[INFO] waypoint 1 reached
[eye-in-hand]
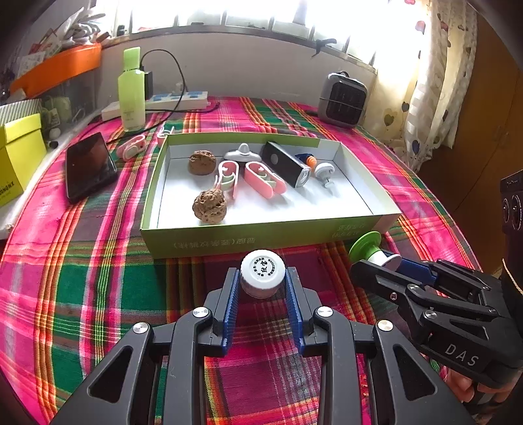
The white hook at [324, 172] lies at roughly 237 millimetres from the camera.
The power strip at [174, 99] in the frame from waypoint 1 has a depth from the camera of 348 millimetres.
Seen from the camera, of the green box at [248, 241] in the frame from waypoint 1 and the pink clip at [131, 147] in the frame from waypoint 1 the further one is the pink clip.
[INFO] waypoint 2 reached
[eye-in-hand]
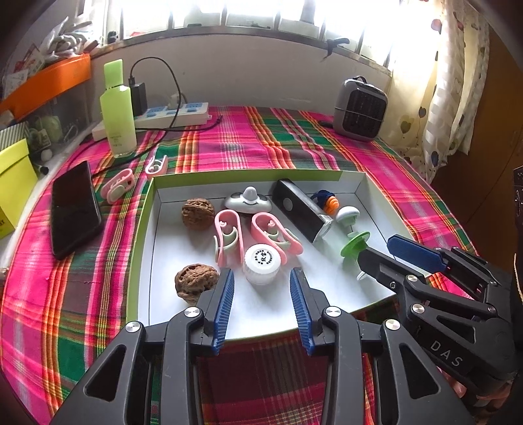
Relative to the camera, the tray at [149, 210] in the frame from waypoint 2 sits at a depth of 157 millimetres.
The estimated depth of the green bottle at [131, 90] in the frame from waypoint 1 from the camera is 230 millimetres.
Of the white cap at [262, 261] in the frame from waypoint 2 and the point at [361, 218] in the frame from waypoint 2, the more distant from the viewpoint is the point at [361, 218] in the frame from waypoint 2.
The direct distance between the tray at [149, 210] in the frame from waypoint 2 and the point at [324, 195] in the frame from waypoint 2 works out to 175 millimetres.
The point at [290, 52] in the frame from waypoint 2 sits 398 millimetres from the camera.
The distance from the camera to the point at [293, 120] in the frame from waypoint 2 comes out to 412 millimetres.
